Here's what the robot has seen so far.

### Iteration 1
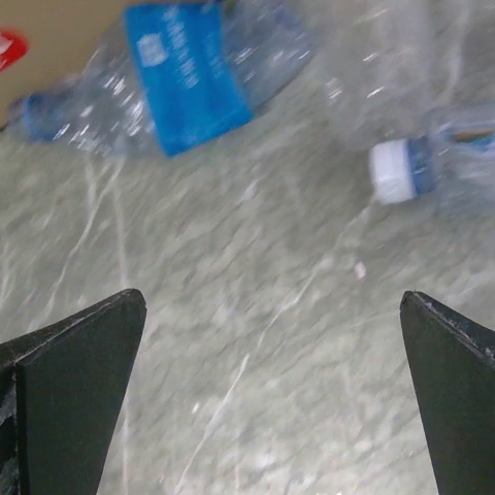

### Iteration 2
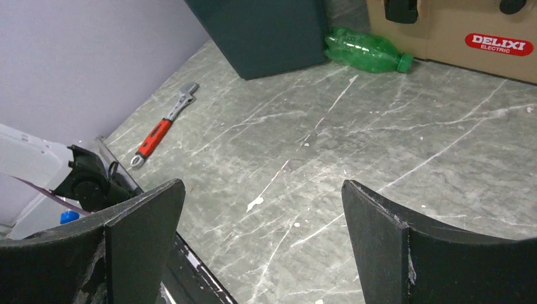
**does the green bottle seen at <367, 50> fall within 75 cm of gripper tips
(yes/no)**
yes


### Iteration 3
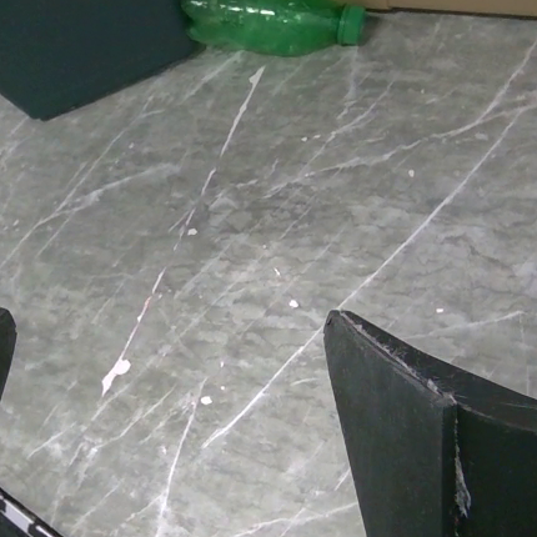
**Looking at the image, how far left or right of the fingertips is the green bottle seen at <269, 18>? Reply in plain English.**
It's 7.4 cm right.


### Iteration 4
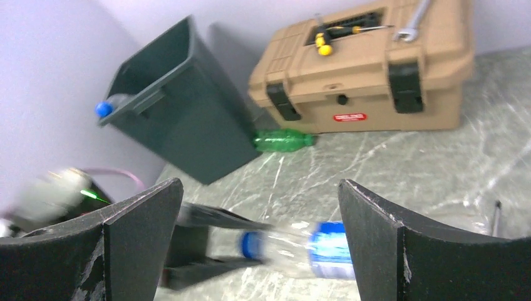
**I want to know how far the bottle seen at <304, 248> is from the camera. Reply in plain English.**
The bottle seen at <304, 248> sits about 25.6 cm away.

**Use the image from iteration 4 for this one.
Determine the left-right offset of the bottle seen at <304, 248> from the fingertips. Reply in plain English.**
Close to 3.7 cm right.

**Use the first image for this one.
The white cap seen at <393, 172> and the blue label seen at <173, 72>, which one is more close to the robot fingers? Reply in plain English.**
Pretty sure it's the white cap.

